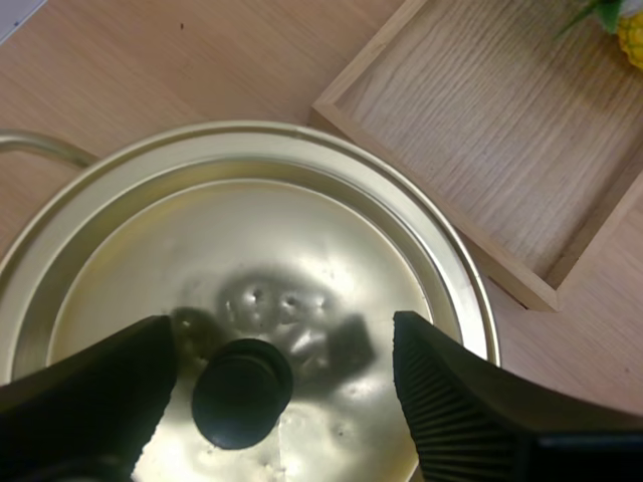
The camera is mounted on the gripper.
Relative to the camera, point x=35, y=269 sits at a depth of 0.123 meters.
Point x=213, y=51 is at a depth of 0.215 meters.
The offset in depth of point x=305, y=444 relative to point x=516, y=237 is -0.082 meters.
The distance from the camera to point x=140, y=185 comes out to 0.131 meters.
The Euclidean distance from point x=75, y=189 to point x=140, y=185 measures 0.019 meters.
